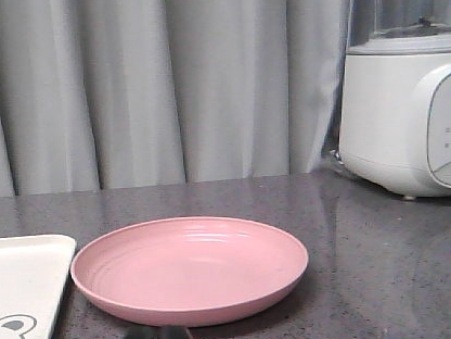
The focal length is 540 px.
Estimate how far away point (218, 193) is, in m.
0.739
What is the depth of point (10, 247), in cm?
56.8
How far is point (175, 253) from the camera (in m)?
0.516
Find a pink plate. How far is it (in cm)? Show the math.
Position in the image: (192, 271)
Edge pixels: (71, 272), (303, 272)
Span in pixels = 303 − 71 = 232 px
Physical span ≈ 18.7 cm
Distance = focal length × physical span ÷ span in pixels = 540 × 18.7 ÷ 232 = 43.5 cm
